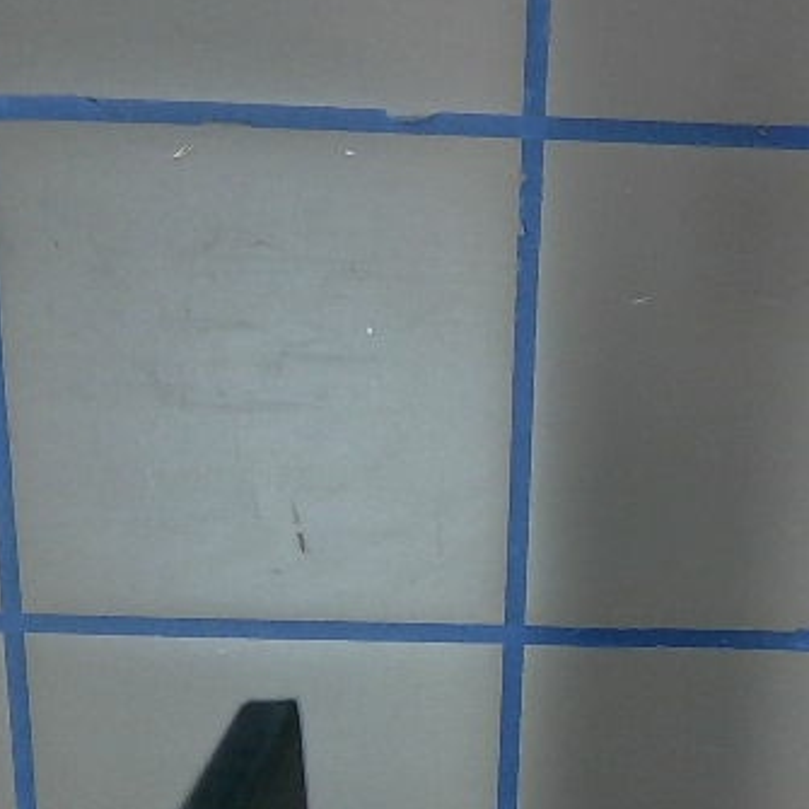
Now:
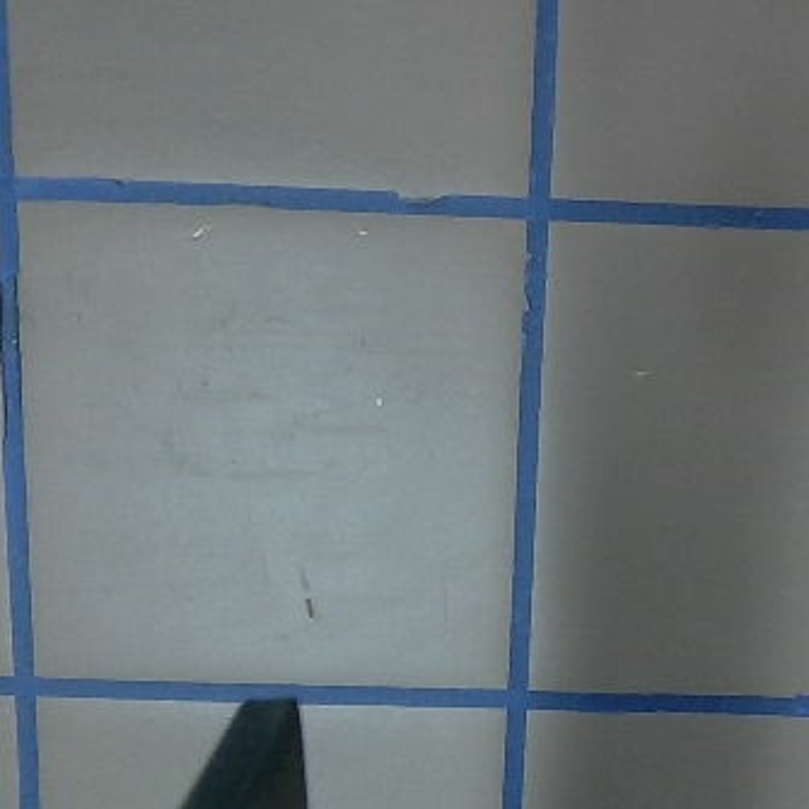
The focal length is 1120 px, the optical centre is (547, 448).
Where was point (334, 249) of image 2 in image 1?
[320, 171]
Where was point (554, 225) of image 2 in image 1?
[549, 145]
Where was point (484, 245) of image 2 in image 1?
[477, 165]
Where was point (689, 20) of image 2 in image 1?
out of view
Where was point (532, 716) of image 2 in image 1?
[529, 650]
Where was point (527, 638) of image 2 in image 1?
[524, 573]
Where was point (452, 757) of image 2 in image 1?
[448, 692]
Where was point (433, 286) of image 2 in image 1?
[424, 209]
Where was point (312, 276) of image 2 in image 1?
[298, 199]
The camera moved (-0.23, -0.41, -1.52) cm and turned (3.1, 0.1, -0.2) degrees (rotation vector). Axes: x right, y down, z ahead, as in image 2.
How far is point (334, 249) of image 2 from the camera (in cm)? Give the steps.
Match in image 1: (320, 171)
Lens distortion: small
Corrected for the turn = (320, 171) rotated by (-3.1, -0.1, 0.2) degrees = (322, 234)
Disparity in y = 234 - 249 = -15 px
Pixels from centre = 234 - 448 = -214 px
Depth = (focal length · move down - pixels from centre · move ahead) / disparity = (1120 · (-0.41) - (-214) · (-1.52)) / (-15) = (-459.2 - 325.28) / (-15) = -784.48 / (-15) = 52.3 cm
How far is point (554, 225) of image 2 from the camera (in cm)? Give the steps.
Match in image 1: (549, 145)
Lens distortion: small
Corrected for the turn = (549, 145) rotated by (-3.1, -0.1, 0.2) degrees = (548, 209)
Disparity in y = 209 - 225 = -16 px
Pixels from centre = 209 - 448 = -239 px
Depth = (focal length · move down - pixels from centre · move ahead) / disparity = (1120 · (-0.41) - (-239) · (-1.52)) / (-16) = (-459.2 - 363.28) / (-16) = -822.48 / (-16) = 51.4 cm
